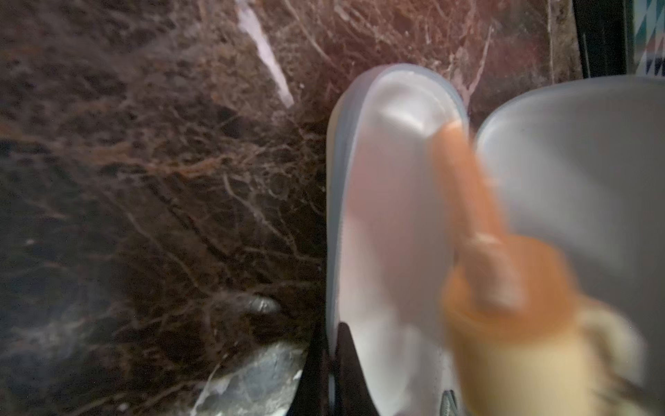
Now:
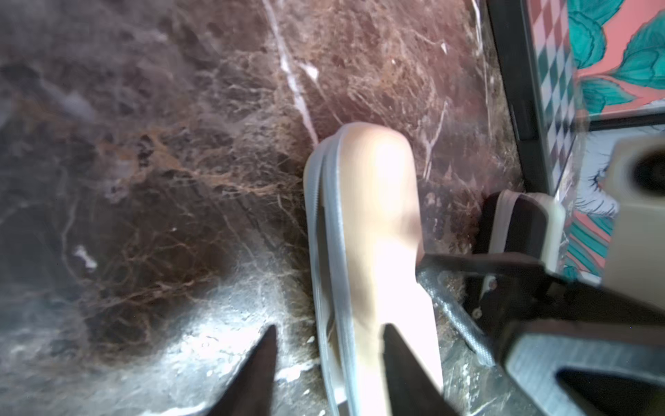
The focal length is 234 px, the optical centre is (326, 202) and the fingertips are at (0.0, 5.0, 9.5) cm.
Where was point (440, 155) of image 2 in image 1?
[483, 107]
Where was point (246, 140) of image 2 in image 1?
[152, 85]
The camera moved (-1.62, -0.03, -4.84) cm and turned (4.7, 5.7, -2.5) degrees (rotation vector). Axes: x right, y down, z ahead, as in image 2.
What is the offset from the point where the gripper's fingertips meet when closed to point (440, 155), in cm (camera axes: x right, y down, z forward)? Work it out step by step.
Same point in image 1: (483, 107)
Lens distortion: small, but non-square pixels can throw off triangulation
Depth by eye ≈ 21.3 cm
Right of the camera ≈ 10.4 cm
Down from the camera ≈ -4.0 cm
Offset = (right, down, depth) − fingertips = (10.4, -4.0, 21.3) − (0.0, 5.0, 9.5) = (10.4, -9.0, 11.8) cm
Between the fingers? no
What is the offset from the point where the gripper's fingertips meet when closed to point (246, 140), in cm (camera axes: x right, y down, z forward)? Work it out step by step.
Same point in image 1: (152, 85)
Lens distortion: small
Without the rotation = (152, 85) rotated by (-4.7, -5.7, 2.5) degrees = (126, 92)
Disparity in x = 126 − 246 = -120 px
Pixels from centre = 126 − 326 = -200 px
Depth = (focal length × move right − pixels from centre × move ahead) / disparity = (234 × (-1.62) − (-200) × (-4.84)) / (-120) = (-379.08 − 968) / (-120) = -1347.08 / (-120) = 11.2 cm
Right of the camera ≈ -3.9 cm
Down from the camera ≈ -2.8 cm
Offset = (right, down, depth) − fingertips = (-3.9, -2.8, 11.2) − (0.0, 5.0, 9.5) = (-3.9, -7.8, 1.7) cm
Between the fingers? no
